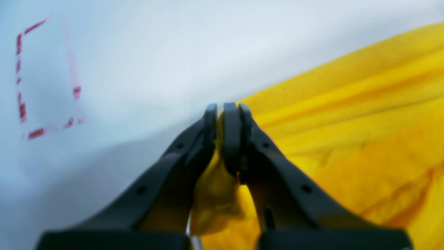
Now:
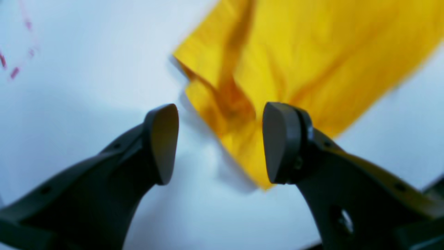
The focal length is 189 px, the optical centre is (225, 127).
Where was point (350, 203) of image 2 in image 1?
on the gripper
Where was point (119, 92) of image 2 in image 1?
hidden
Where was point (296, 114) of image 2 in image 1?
on the gripper
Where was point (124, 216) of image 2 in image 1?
on the gripper
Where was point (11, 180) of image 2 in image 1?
out of view
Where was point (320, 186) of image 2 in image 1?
on the gripper
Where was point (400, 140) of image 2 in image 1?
out of view
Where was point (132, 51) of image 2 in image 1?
hidden
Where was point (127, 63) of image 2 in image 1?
hidden
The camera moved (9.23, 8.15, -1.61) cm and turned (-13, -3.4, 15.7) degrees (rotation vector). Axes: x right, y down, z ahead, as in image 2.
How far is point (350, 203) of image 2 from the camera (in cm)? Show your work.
Same point in image 1: it moves with the camera, so can't triangulate
Depth ≈ 6.4 cm
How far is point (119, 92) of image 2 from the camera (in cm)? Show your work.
Same point in image 1: hidden, so can't triangulate
Depth ≈ 22.4 cm
